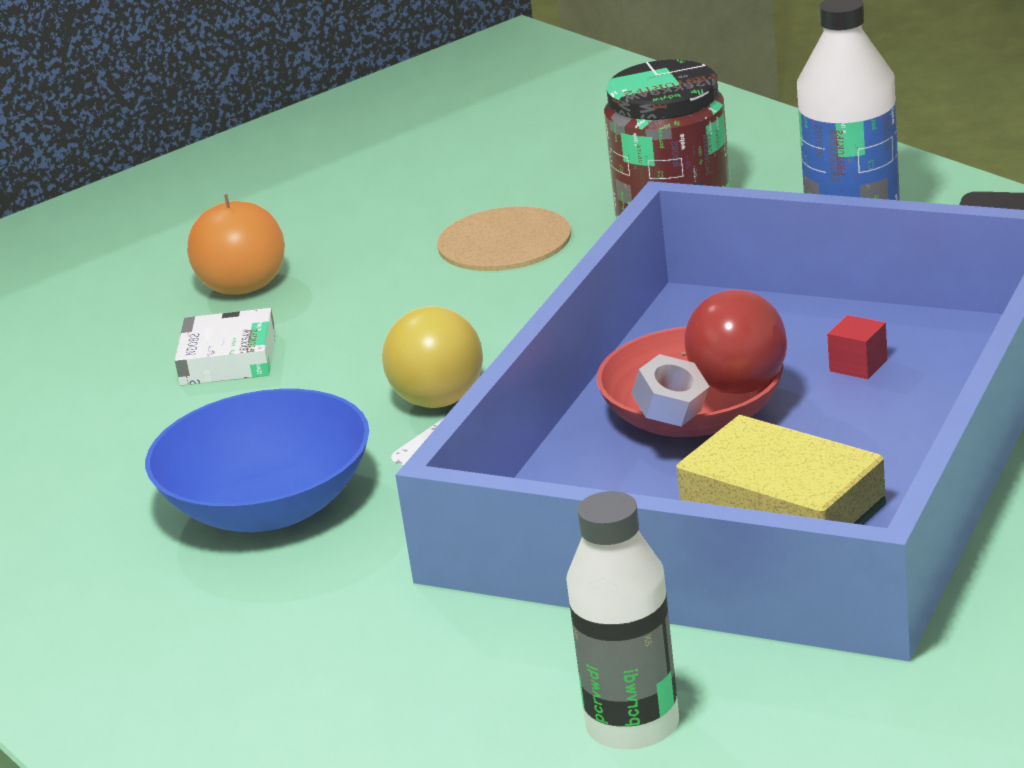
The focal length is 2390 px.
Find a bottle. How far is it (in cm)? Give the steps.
Pixel: (847, 111)
Edge pixels: (798, 103), (894, 98)
Size in pixels = sqrt((894 - 798)^2 + (103 - 98)^2) = 96 px
Actual size: about 6.6 cm
Distance = focal length * actual size / size in pixels = 2390 * 6.6 / 96 = 164.3 cm
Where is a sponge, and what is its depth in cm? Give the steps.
Pixel: (783, 473)
Edge pixels: (689, 454), (884, 481)
Size in pixels = sqrt((884 - 689)^2 + (481 - 454)^2) = 197 px
Actual size: about 11.6 cm
Distance = focal length * actual size / size in pixels = 2390 * 11.6 / 197 = 140.7 cm
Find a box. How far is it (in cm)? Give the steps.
Pixel: (225, 346)
Edge pixels: (176, 352), (273, 341)
Size in pixels = sqrt((273 - 176)^2 + (352 - 341)^2) = 98 px
Actual size: about 6.8 cm
Distance = focal length * actual size / size in pixels = 2390 * 6.8 / 98 = 165.8 cm
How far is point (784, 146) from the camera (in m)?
1.886
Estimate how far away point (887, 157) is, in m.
1.666
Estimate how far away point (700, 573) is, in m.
1.311
